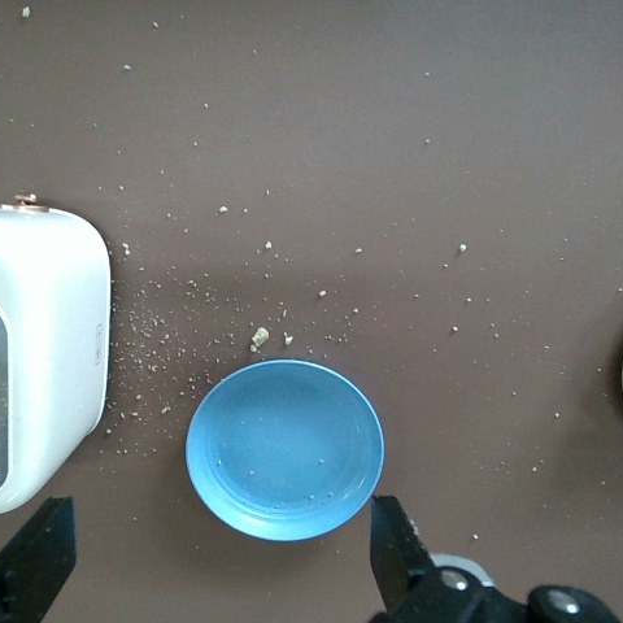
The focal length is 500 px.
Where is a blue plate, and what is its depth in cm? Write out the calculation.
Position in the image: (284, 448)
Endpoints: (187, 450), (383, 450)
Apparent size = 383 - 187 = 196 px
True size ~ 19.7 cm
Distance from the camera = focal length * true size / apparent size = 500 * 19.7 / 196 = 50.3 cm
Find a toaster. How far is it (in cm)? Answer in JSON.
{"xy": [11, 279], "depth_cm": 33.0}
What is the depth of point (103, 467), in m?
0.537
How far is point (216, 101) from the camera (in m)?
0.455
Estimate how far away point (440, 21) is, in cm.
43.8
